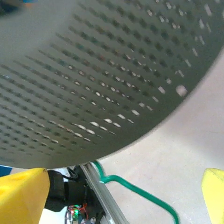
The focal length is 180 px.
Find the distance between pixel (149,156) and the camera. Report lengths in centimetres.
39.8 cm
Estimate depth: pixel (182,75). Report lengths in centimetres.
6.8 cm
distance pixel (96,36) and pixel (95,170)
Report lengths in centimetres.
50.4 cm
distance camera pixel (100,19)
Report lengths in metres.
0.065 m
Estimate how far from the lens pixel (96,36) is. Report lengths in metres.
0.068 m
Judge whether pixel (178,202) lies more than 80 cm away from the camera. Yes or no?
No
